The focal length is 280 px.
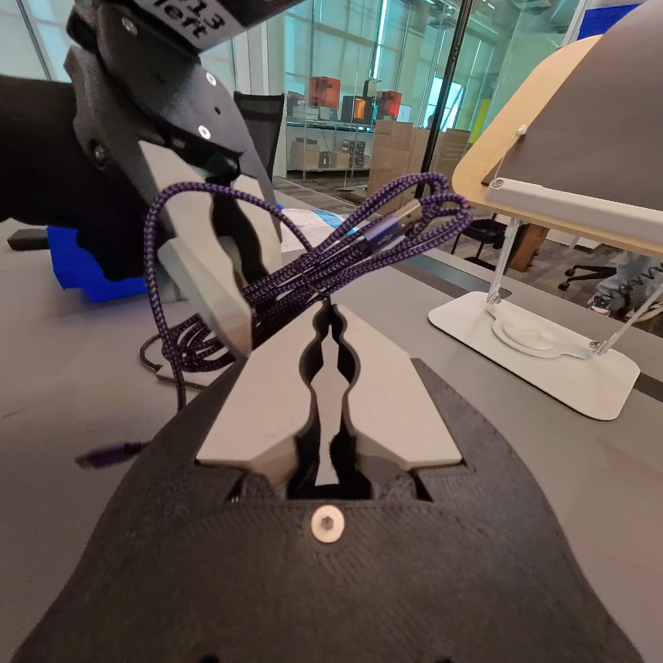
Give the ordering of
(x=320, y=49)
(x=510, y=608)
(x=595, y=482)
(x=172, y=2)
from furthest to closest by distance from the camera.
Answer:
1. (x=320, y=49)
2. (x=595, y=482)
3. (x=172, y=2)
4. (x=510, y=608)

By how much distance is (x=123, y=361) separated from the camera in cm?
28.7

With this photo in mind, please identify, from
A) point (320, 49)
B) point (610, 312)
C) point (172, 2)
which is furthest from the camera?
point (320, 49)

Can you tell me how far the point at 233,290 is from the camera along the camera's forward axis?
128 millimetres

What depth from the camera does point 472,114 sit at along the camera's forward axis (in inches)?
189.70

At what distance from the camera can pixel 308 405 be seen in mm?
77

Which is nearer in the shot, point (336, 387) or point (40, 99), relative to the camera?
point (40, 99)

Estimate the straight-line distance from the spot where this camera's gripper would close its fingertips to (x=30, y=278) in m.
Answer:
0.496

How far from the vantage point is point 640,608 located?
166 millimetres

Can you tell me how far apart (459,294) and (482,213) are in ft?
14.303

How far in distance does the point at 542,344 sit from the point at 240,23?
421 mm

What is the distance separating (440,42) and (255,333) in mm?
6711

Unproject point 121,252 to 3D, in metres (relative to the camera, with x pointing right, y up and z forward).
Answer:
(-0.104, 0.039, 0.138)

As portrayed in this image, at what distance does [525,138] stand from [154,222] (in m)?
0.409

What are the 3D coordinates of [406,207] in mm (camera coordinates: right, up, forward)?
(34, 57, 128)

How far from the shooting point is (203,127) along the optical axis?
0.449 ft

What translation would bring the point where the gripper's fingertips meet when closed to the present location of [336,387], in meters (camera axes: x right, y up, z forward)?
(0.005, -0.072, 0.132)

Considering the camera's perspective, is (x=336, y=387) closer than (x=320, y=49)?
Yes

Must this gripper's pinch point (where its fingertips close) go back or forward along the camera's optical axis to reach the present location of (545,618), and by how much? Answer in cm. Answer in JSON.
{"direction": "back", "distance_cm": 11.3}

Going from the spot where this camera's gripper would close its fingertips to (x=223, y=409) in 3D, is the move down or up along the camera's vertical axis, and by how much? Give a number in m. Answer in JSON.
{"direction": "down", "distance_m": 0.036}

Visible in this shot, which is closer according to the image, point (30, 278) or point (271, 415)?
point (271, 415)

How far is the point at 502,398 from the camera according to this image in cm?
29.3

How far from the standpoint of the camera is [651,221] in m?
0.223

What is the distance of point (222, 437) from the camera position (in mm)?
68

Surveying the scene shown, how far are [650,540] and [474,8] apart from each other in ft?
19.676

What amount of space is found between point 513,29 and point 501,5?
1.260 ft

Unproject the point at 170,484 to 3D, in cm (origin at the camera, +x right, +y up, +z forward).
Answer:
(-3.4, -3.2, 5.9)
